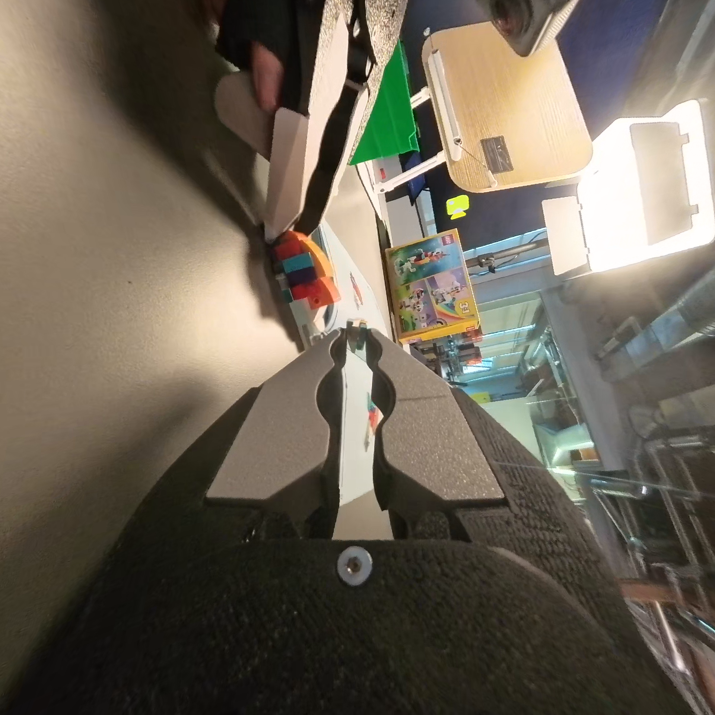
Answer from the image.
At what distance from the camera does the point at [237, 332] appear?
Roughly 13.7 cm.
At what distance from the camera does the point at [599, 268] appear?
Roughly 57.3 cm.
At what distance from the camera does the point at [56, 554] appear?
Roughly 6.6 cm.
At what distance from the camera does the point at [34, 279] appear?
Roughly 7.2 cm.
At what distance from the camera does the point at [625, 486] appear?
Roughly 393.3 cm.
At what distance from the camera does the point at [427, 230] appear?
Roughly 402.4 cm.
